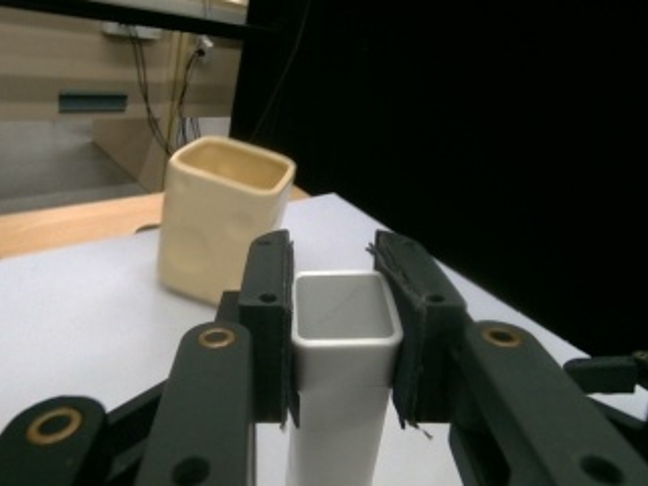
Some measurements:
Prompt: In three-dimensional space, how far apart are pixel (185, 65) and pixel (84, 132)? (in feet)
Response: 2.8 ft

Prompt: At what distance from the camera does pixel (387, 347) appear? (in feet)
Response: 0.3 ft

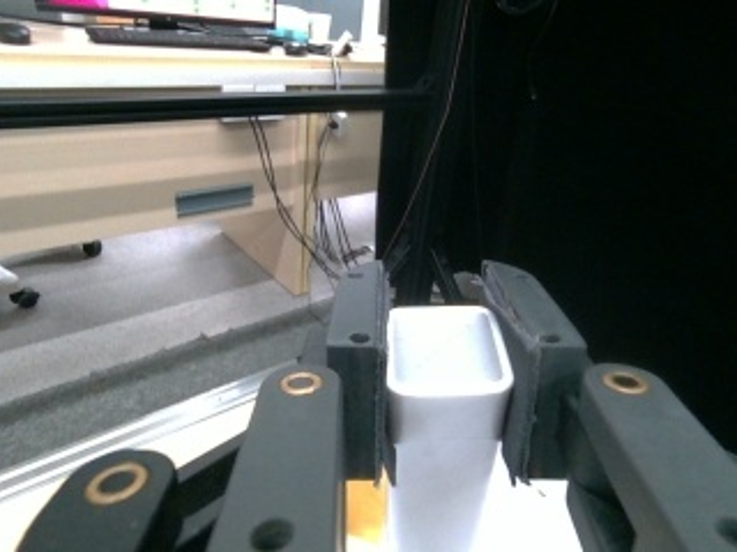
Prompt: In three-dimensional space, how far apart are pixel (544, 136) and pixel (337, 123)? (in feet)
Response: 2.0 ft

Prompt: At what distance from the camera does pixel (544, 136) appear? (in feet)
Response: 3.7 ft

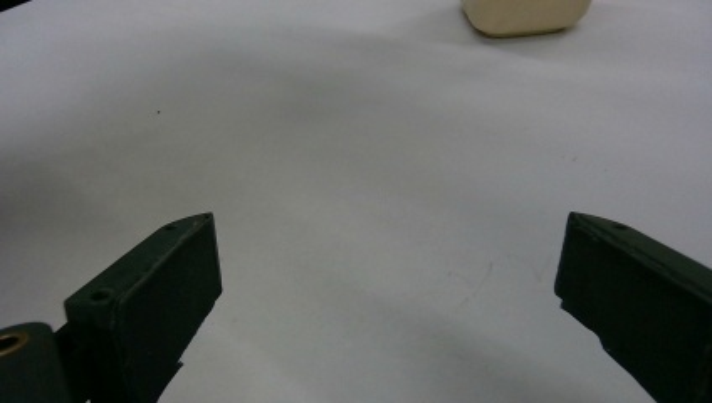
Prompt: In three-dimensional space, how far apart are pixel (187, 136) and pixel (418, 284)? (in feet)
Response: 0.6 ft

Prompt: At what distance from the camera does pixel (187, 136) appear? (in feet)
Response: 0.8 ft

